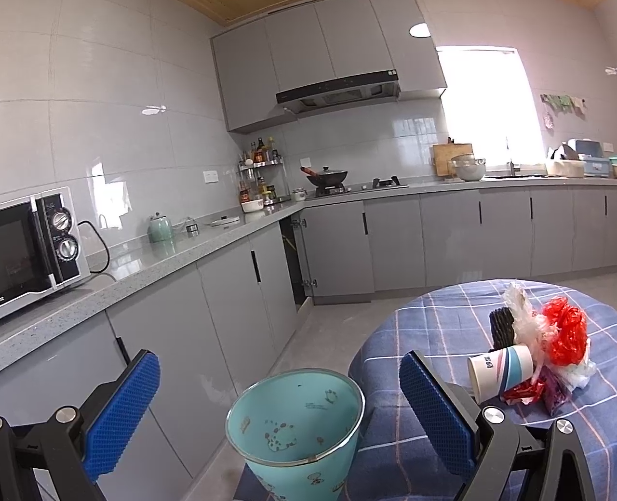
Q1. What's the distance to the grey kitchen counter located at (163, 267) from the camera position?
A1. 0.746 meters.

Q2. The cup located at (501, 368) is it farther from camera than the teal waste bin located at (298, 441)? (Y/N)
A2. N.

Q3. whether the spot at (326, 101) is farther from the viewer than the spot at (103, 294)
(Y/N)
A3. Y.

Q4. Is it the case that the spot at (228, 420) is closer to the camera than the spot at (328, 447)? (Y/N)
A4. Y.

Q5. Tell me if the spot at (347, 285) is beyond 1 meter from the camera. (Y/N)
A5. Y.

